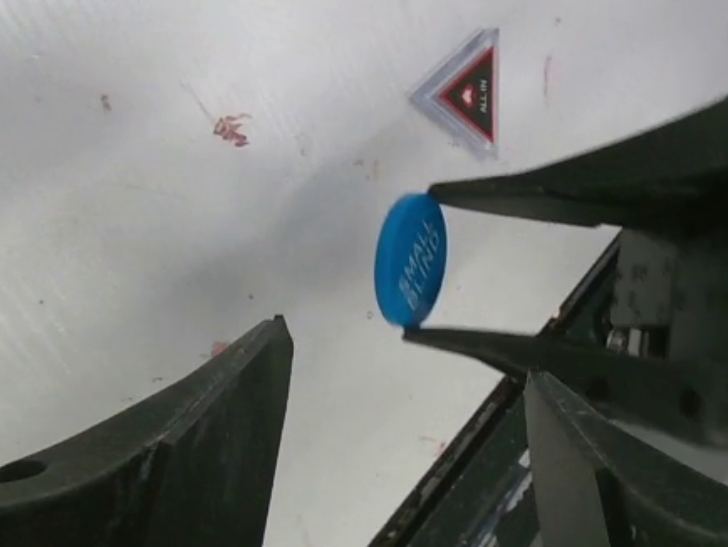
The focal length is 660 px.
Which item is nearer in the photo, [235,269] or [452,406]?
[235,269]

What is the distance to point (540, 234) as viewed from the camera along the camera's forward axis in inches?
17.17

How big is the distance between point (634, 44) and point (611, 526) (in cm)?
48.5

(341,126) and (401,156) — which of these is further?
(401,156)

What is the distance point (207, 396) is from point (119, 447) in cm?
2.2

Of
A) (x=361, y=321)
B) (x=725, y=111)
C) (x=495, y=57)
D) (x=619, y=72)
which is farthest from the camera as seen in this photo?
(x=619, y=72)

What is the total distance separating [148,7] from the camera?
0.797 ft

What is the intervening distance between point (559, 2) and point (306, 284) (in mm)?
253

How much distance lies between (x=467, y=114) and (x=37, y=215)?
216 millimetres

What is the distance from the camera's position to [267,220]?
0.289 metres

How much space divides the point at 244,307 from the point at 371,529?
0.526 ft

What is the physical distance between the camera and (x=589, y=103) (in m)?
0.453

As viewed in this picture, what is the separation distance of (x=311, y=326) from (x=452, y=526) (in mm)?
192

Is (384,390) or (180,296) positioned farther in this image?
(384,390)

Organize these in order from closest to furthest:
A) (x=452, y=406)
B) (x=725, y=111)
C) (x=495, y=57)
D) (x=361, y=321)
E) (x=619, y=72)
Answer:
(x=725, y=111) → (x=361, y=321) → (x=495, y=57) → (x=452, y=406) → (x=619, y=72)

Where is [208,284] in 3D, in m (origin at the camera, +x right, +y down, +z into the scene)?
(-0.062, 0.005, 0.275)

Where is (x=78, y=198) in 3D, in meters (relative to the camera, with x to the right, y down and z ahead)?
(-0.097, -0.025, 0.236)

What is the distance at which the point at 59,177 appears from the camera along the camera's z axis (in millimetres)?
231

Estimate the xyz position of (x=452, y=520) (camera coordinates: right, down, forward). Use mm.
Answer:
(57, 161, 417)

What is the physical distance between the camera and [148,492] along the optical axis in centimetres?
8.2

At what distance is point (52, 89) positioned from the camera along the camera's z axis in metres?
0.226

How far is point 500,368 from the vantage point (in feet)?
0.755

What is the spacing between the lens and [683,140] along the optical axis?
174 mm
